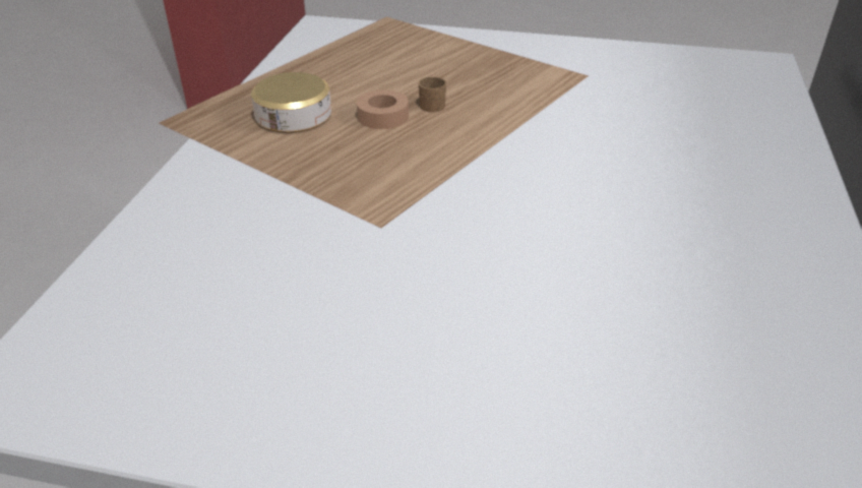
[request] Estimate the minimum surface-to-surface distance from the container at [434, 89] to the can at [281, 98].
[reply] 10 centimeters.
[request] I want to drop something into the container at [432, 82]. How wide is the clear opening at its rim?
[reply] 3 centimeters.
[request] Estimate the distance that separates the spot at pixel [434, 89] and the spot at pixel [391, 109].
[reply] 5 centimeters.
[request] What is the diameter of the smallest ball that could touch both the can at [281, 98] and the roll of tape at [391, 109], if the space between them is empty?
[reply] 3 centimeters.
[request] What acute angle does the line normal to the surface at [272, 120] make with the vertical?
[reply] 90°.
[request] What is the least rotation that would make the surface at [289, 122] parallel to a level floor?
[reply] 90°.
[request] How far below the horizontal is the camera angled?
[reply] 38°.
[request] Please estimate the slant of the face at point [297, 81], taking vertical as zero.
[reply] 90°.
